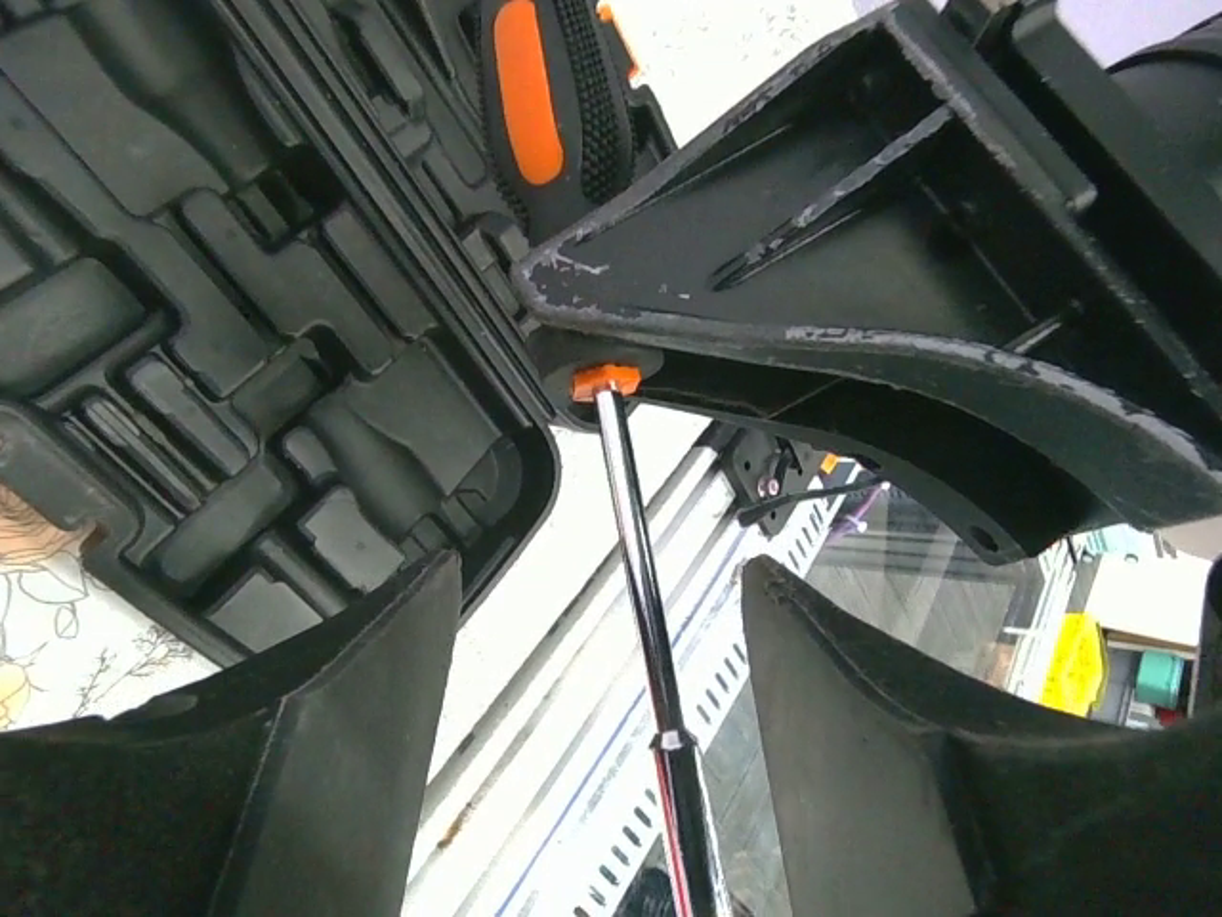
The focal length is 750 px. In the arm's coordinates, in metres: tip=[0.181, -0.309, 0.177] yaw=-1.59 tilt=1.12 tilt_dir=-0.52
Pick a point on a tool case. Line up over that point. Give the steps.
Tool case: pixel (273, 383)
Where the gripper would land: (311, 533)
Gap right in the image ≈ -0.008 m
Gap up in the image ≈ 0.051 m
Image right, in the arm's axes = (cos(yaw), sin(yaw)) = (cos(-1.59), sin(-1.59)) = (-0.019, -1.000)
Image up, in the arm's axes = (-sin(yaw), cos(yaw)) = (1.000, -0.019)
Move = gap right * image right + gap up * image up = -0.008 * (-0.019, -1.000) + 0.051 * (1.000, -0.019) = (0.051, 0.007) m
New position = tip + move = (0.181, -0.309) + (0.051, 0.007) = (0.232, -0.302) m
Distance to move = sqrt(0.051^2 + 0.007^2) = 0.051 m
Lined up before moving (within 0.02 m)? 0.051 >= 0.02, so no
